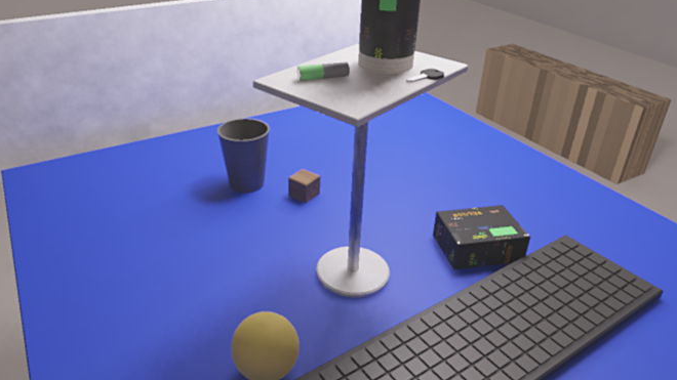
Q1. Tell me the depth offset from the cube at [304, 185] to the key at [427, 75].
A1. Around -0.265 meters, I think.

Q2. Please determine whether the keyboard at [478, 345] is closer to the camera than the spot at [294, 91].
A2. Nope

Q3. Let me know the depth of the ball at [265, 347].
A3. About 0.509 meters from the camera.

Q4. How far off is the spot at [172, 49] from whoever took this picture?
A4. It's roughly 0.968 meters from the lens.

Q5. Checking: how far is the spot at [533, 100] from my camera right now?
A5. It's 2.785 meters away.

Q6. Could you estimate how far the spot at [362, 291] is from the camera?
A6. 0.651 meters or so.

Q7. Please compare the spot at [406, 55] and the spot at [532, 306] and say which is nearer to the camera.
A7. The spot at [406, 55], it seems.

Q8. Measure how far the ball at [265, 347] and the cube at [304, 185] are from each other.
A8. Roughly 0.329 meters in a straight line.

